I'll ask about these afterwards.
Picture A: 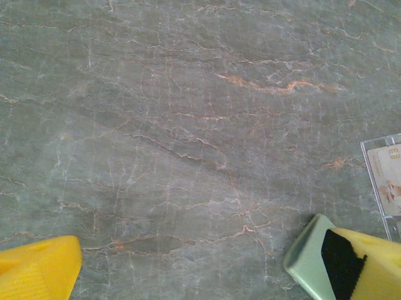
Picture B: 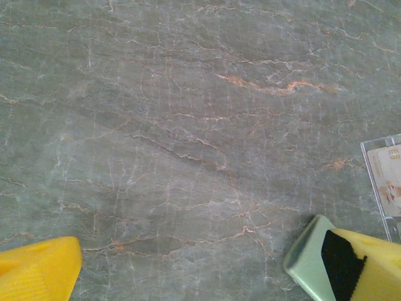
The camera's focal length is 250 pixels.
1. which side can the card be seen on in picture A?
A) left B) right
B)
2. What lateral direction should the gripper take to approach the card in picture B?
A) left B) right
B)
